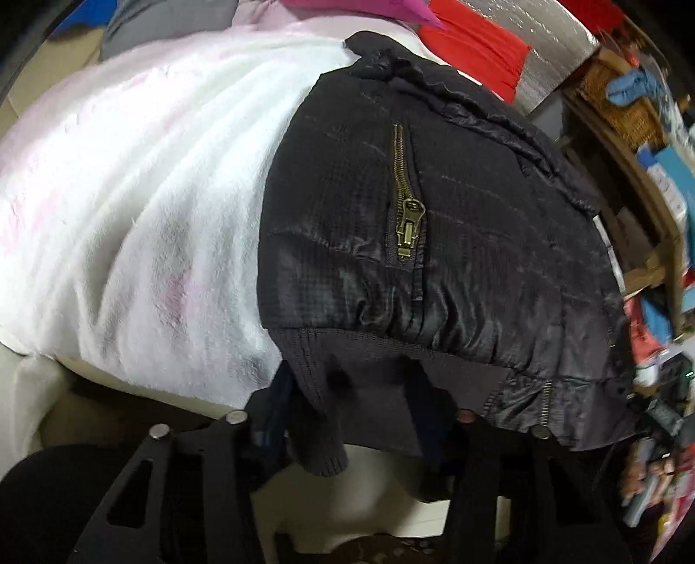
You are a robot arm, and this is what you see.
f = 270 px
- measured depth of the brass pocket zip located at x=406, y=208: 13.0cm.
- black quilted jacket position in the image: x=456, y=226
